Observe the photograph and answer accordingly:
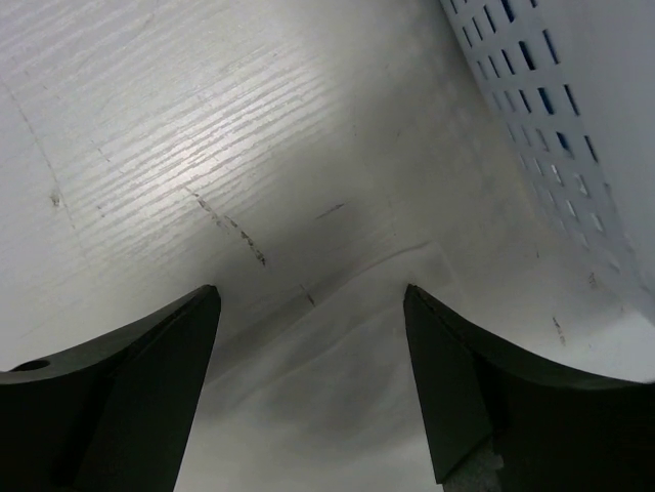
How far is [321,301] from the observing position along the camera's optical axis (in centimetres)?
15.5

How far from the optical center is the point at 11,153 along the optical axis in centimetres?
13.1

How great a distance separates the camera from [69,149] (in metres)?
0.133

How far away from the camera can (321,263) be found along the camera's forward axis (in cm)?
15.2

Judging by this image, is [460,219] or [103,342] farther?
[460,219]

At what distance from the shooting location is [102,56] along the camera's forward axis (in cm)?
12.8

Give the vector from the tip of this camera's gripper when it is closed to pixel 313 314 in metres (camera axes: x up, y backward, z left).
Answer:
(-0.007, -0.006, -0.001)

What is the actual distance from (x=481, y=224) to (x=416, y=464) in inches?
4.27

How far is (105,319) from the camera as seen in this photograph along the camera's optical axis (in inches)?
5.79

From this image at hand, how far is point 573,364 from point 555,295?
0.035 m

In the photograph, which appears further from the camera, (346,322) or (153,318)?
(346,322)

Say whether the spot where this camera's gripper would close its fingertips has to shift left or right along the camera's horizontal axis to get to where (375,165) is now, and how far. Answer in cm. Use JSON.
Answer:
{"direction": "right", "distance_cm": 2.3}

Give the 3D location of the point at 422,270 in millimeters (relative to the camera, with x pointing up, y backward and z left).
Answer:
(-7, -157, -37)

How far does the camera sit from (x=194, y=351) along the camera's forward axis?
4.92 inches

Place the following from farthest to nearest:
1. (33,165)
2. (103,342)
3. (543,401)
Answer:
(33,165)
(103,342)
(543,401)

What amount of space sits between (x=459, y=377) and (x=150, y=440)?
2.93 inches

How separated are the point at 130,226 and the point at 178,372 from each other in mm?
59

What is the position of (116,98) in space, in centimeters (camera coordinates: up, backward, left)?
(5.1, -13.1, 7.0)

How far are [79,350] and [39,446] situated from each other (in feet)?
0.096

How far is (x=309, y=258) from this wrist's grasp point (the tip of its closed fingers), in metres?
0.014

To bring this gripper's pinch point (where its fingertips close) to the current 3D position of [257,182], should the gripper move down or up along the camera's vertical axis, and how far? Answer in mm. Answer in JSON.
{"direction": "up", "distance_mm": 41}

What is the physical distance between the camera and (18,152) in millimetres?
132

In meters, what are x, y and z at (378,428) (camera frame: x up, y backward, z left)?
(-0.075, -0.170, -0.021)

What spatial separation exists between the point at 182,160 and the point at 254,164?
24 millimetres

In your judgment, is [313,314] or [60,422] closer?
[60,422]

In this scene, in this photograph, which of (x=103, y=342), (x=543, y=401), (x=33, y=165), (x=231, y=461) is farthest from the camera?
(x=231, y=461)

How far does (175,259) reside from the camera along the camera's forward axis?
0.477 ft
